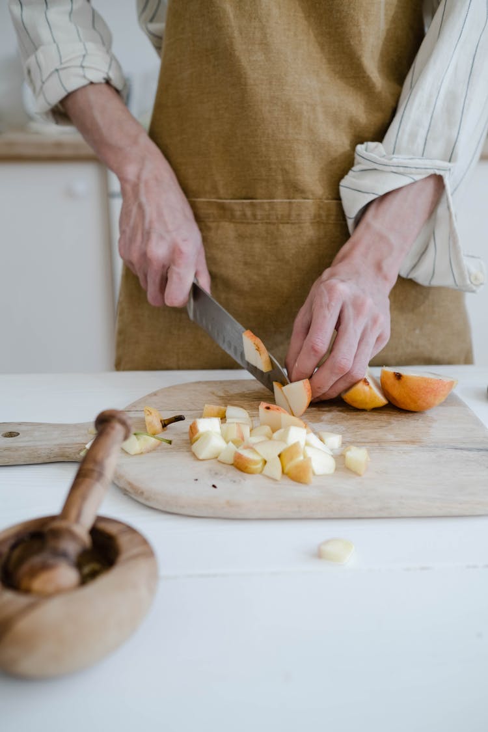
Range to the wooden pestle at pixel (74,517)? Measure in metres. 0.690 metres.
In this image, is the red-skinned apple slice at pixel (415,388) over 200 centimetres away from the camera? Nope.
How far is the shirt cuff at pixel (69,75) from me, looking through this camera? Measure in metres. 1.188 metres.
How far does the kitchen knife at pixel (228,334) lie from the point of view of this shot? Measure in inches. 43.1 inches.
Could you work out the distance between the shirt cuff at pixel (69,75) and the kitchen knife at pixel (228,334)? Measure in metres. 0.383 metres.
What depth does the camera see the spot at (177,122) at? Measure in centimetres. 121.1 centimetres.
